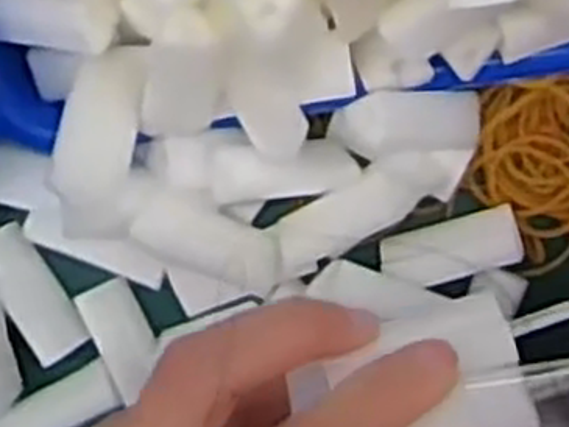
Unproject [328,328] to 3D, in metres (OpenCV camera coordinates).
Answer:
(0.010, 0.027, 0.269)

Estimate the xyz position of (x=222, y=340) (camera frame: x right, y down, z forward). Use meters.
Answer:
(-0.014, 0.028, 0.261)

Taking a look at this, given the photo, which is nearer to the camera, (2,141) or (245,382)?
(245,382)

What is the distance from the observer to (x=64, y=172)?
13.15 inches

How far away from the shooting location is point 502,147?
1.237 ft

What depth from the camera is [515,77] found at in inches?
13.98

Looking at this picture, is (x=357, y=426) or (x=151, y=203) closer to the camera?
(x=357, y=426)

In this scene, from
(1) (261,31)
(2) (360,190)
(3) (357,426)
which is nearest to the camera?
(3) (357,426)

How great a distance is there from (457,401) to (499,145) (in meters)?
0.137

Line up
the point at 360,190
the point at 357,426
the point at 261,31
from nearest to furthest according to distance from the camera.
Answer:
the point at 357,426 < the point at 261,31 < the point at 360,190

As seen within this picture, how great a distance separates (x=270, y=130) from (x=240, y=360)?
0.335 feet

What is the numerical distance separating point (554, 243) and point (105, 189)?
14.8cm

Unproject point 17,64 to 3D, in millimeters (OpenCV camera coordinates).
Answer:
(-78, -44, 362)

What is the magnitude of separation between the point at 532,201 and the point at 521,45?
59 millimetres

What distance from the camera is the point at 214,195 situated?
35.7cm

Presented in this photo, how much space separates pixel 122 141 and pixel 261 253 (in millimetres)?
59

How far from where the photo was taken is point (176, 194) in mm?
355

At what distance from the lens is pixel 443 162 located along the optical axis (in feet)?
1.199

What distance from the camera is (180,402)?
0.259 meters

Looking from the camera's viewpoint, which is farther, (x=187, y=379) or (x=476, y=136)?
(x=476, y=136)

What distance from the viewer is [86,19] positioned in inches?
12.64

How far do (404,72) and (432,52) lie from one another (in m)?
0.010

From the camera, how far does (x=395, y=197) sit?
1.143 ft
